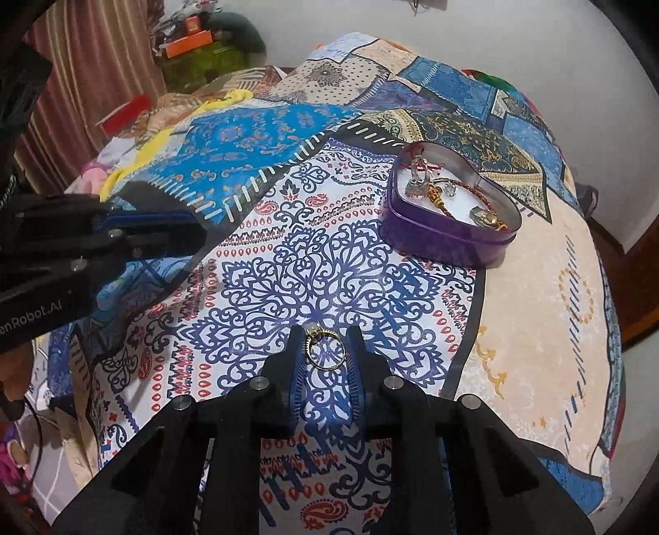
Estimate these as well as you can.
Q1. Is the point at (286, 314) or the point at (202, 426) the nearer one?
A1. the point at (202, 426)

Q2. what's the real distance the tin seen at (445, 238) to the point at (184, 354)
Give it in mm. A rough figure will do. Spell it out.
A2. one hundred fifty-two millimetres

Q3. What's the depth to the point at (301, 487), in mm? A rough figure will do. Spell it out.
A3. seventy-two millimetres

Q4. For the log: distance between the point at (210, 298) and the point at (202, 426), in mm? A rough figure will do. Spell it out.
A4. eighty-nine millimetres

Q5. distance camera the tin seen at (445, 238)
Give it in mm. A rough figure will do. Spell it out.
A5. one hundred thirty millimetres

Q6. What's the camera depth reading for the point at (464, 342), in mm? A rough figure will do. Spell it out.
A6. one hundred eight millimetres

